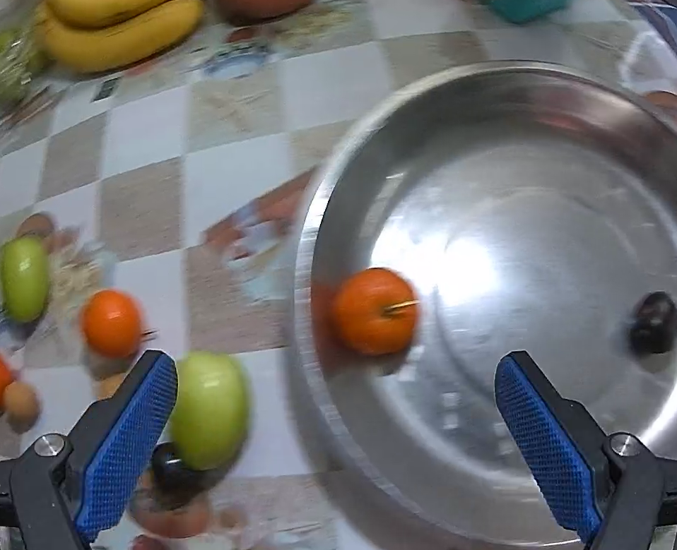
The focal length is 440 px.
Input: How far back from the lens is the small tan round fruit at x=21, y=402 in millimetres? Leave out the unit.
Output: 199
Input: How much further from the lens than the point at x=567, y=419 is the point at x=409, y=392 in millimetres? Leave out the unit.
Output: 110
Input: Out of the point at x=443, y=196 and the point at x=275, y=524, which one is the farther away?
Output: point at x=443, y=196
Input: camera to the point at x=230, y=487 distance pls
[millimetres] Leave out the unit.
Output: 188
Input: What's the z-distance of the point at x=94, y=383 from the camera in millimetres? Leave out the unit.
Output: 216
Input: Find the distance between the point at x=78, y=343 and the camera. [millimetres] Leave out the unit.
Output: 226
